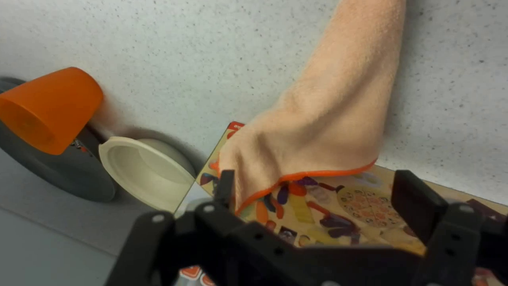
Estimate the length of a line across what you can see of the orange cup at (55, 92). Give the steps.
Physical size: about 9.4 cm
Edges: (20, 137), (76, 67)
Size in pixels = sqrt((76 - 20)^2 + (137 - 67)^2) = 90 px
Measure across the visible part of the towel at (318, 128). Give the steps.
Physical size: about 14.7 cm
Edges: (265, 194), (403, 25)
Size in pixels = sqrt((403 - 265)^2 + (194 - 25)^2) = 218 px
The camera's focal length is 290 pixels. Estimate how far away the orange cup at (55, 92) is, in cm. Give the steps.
Distance from the camera = focal length * physical size / size in pixels = 290 * 9.4 / 90 = 30.3 cm
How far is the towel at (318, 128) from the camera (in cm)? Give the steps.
Distance from the camera = focal length * physical size / size in pixels = 290 * 14.7 / 218 = 19.6 cm
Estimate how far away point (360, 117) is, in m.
0.20
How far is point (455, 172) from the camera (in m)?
0.24
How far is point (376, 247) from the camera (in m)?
0.10
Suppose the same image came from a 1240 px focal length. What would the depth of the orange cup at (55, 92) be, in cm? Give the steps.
Distance from the camera = focal length * physical size / size in pixels = 1240 * 9.4 / 90 = 129.5 cm
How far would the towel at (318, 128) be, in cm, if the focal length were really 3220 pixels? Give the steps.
Distance from the camera = focal length * physical size / size in pixels = 3220 * 14.7 / 218 = 217.1 cm
